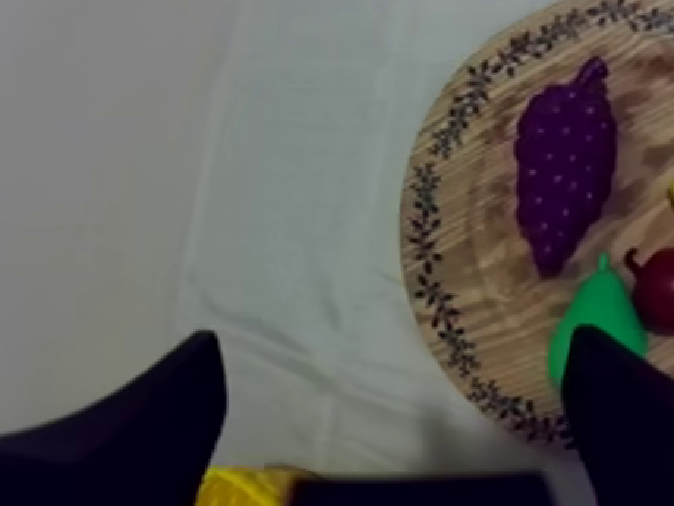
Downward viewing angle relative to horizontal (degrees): 56
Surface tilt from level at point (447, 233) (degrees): 8
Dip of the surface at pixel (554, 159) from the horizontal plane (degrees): 10
